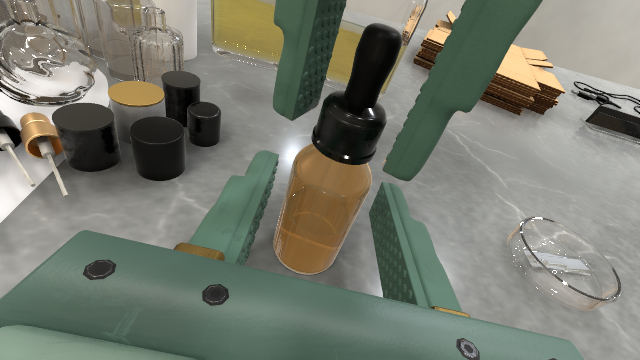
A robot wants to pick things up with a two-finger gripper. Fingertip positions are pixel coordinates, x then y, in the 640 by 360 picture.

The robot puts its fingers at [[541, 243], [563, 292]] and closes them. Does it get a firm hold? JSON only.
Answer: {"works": false, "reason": "slips"}

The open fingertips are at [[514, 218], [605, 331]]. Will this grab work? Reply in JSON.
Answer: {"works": true}

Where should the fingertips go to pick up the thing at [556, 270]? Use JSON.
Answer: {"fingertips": [[499, 219], [620, 326]]}

